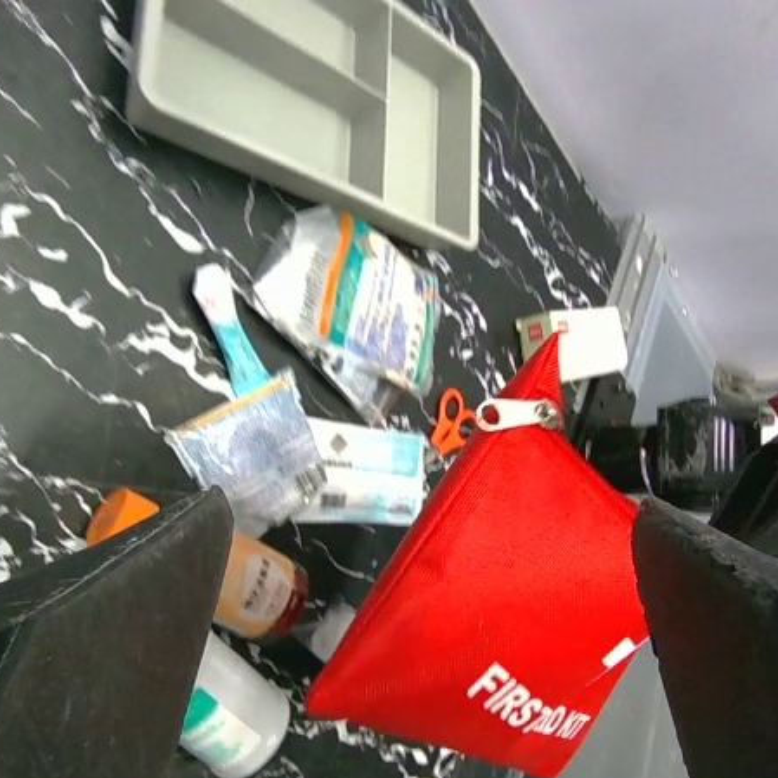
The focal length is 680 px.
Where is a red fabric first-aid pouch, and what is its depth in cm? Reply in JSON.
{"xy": [487, 648], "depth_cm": 20.2}
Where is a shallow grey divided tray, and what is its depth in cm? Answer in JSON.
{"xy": [340, 103], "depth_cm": 41.6}
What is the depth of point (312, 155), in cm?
40.9
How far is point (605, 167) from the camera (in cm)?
66.6
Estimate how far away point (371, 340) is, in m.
0.410
